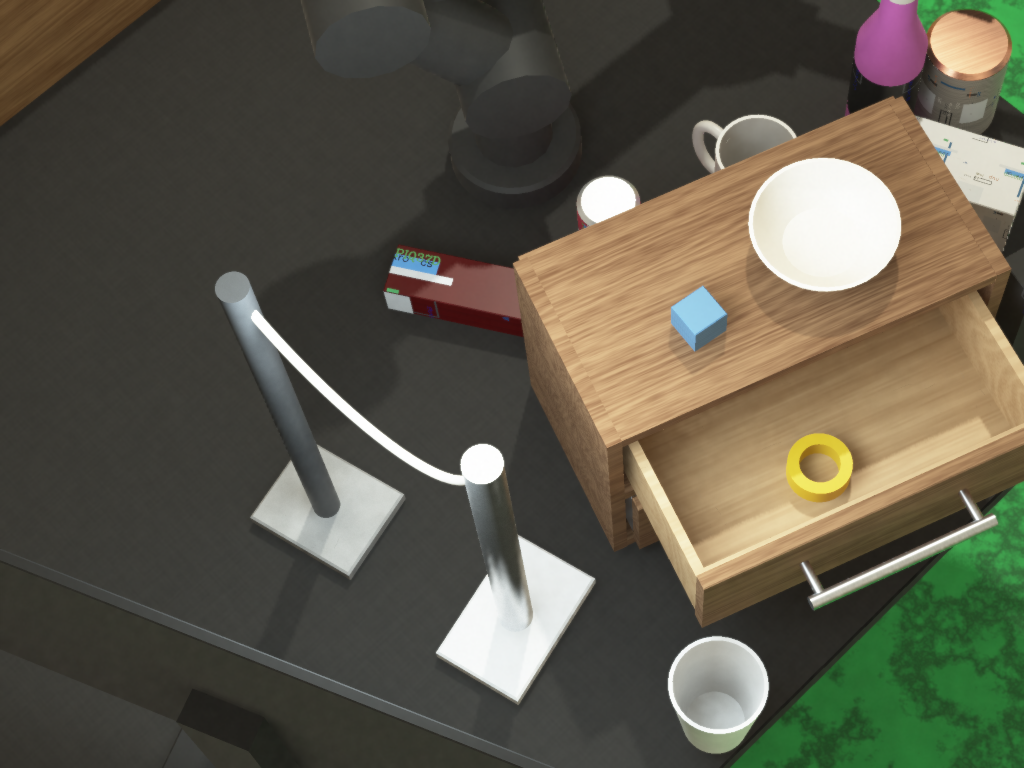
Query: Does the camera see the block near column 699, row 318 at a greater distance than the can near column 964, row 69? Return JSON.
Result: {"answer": false}
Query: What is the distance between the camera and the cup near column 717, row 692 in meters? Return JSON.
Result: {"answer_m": 1.63}
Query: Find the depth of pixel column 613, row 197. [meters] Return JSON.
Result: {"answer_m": 1.68}
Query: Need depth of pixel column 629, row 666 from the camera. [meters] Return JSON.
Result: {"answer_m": 1.65}
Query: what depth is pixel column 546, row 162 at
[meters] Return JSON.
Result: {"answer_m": 1.81}
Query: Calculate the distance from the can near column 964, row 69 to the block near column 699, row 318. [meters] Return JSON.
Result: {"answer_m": 0.41}
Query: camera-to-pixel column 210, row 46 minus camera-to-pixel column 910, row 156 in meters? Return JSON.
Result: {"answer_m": 0.36}
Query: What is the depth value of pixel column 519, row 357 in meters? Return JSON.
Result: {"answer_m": 1.77}
